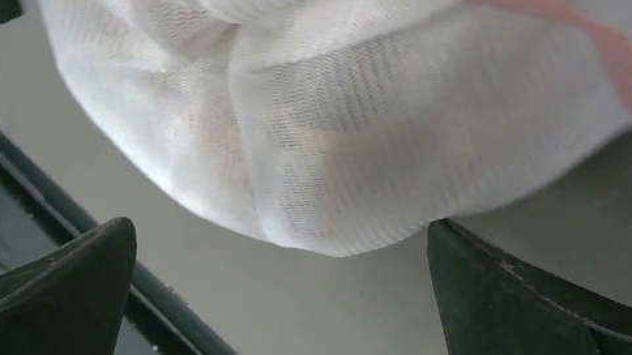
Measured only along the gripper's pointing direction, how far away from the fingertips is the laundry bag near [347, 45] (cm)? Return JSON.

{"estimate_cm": 0.7}

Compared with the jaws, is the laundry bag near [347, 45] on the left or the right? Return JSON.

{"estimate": "right"}

